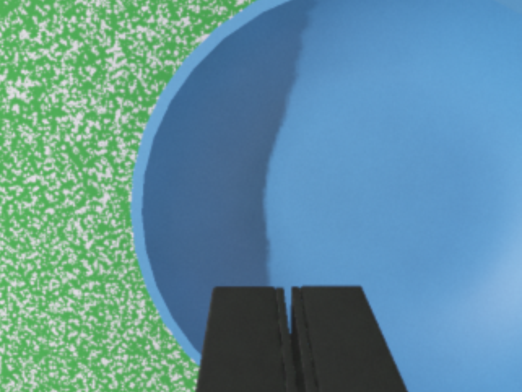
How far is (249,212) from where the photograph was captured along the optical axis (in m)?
0.20

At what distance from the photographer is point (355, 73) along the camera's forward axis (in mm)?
181

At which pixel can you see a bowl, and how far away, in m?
(404,181), 0.190 m

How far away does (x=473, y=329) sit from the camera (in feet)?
0.64

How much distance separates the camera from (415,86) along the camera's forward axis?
181mm

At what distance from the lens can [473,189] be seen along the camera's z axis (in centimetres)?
18.8

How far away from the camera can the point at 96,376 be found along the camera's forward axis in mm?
230

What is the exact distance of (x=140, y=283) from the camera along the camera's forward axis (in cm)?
21.6

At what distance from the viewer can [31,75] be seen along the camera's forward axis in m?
0.20
